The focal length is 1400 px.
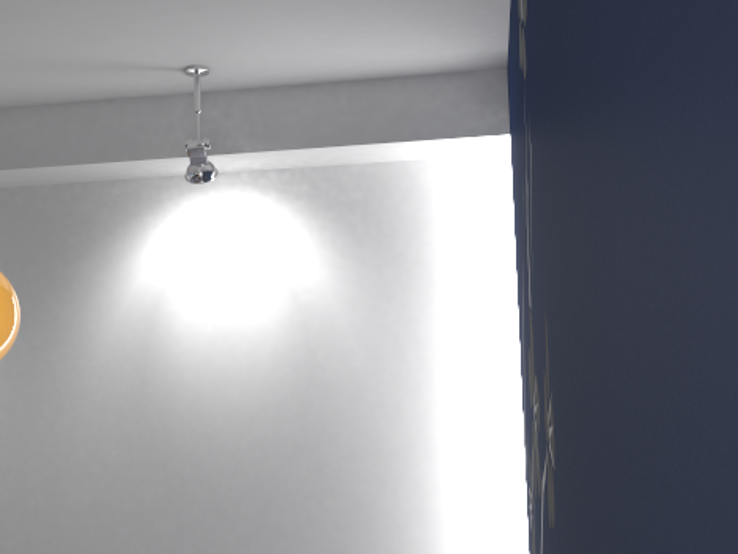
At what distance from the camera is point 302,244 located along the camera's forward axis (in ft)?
21.7

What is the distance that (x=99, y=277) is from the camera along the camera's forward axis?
667 centimetres

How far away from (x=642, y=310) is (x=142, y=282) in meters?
5.21

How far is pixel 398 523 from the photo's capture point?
6334 mm

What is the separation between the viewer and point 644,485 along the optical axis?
5.46ft

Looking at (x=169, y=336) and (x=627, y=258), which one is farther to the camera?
(x=169, y=336)

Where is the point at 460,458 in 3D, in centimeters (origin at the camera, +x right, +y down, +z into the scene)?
(41, 83, 637)

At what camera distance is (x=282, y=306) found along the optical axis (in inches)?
259

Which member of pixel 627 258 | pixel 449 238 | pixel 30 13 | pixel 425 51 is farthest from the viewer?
pixel 449 238

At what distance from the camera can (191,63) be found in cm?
611

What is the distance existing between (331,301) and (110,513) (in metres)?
1.44

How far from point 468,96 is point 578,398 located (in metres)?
3.82

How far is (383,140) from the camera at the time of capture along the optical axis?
6.37 m

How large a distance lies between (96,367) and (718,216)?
571cm

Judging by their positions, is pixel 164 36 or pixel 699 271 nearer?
pixel 699 271

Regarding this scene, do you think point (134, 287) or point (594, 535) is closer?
point (594, 535)

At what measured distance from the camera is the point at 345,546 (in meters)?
6.33

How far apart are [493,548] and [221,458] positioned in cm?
131

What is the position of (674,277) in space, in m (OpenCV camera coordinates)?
(0.29, 0.00, 1.37)

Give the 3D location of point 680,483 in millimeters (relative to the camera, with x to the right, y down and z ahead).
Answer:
(297, 200, 1367)

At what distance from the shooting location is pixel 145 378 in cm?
656

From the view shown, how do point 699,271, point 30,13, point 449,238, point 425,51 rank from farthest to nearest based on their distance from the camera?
1. point 449,238
2. point 425,51
3. point 30,13
4. point 699,271

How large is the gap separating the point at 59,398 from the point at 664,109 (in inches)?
217
